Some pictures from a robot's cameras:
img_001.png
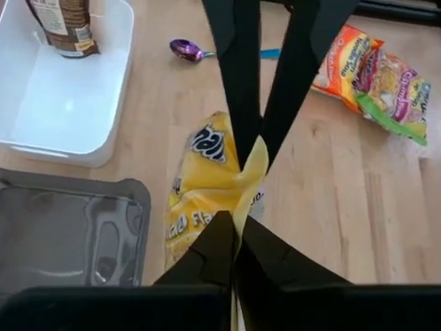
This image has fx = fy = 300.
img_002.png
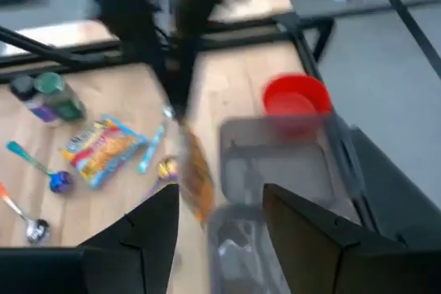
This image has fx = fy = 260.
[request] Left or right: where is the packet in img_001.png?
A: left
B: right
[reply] B
